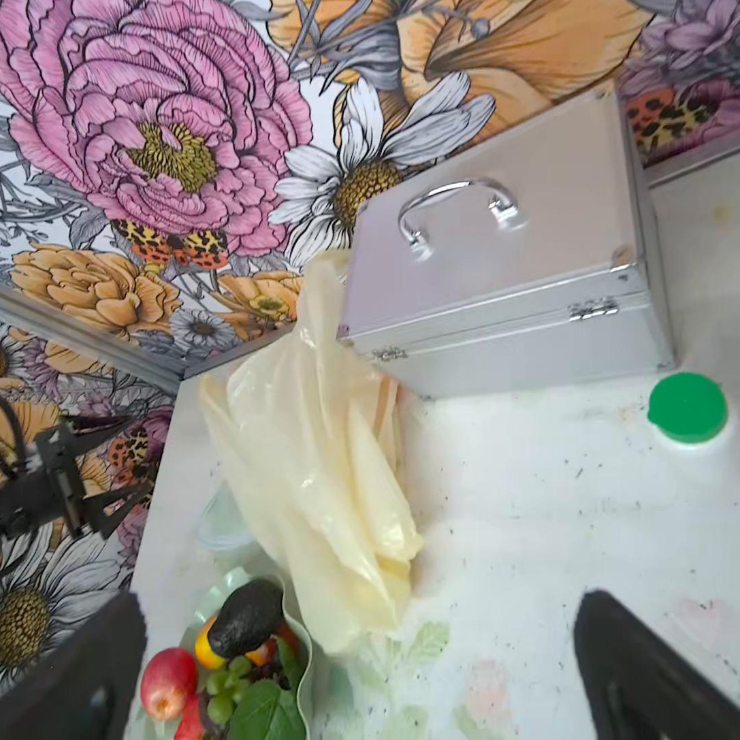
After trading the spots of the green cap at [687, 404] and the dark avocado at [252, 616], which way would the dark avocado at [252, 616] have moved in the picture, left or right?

right

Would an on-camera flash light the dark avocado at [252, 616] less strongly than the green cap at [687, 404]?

yes

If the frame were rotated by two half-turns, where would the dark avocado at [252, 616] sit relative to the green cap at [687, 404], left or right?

left

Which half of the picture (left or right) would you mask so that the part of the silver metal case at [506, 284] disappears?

right

